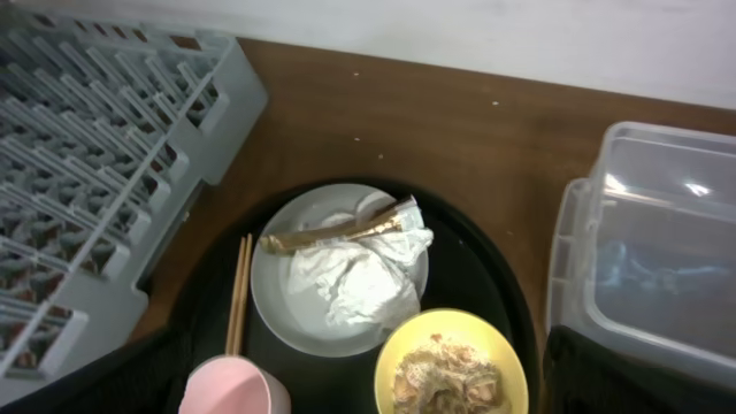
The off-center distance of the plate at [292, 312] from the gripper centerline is 3.0 inches to the left.
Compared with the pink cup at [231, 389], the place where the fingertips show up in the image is higher.
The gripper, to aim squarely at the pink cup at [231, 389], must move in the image down.
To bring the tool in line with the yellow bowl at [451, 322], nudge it right.
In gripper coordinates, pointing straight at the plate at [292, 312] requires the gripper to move down.
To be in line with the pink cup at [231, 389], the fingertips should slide 4.4 inches to the left.
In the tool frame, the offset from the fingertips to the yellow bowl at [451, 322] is 3.0 inches to the right, 6.3 inches down and 7.3 inches forward.
